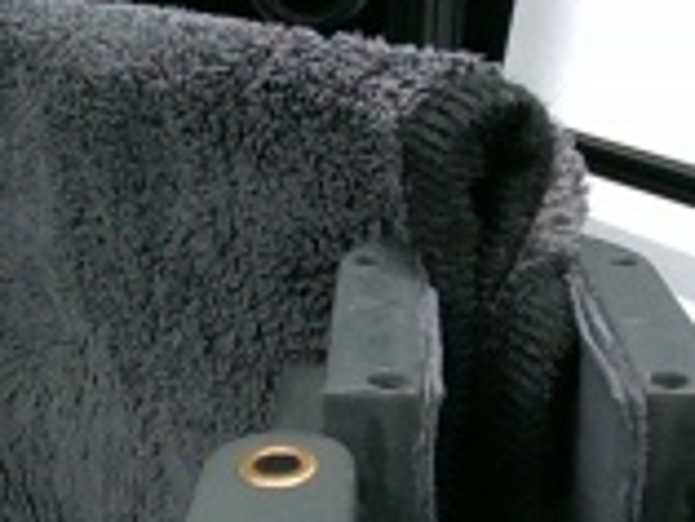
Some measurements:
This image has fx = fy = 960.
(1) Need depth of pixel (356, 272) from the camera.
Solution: 4 in
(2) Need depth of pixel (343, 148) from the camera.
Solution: 4 in
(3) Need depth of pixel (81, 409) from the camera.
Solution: 7 in
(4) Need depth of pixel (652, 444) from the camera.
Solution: 3 in
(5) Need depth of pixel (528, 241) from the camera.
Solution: 4 in
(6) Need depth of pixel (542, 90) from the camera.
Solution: 59 in
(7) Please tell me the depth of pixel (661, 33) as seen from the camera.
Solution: 52 in
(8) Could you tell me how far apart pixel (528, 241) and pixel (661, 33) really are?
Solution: 53 in
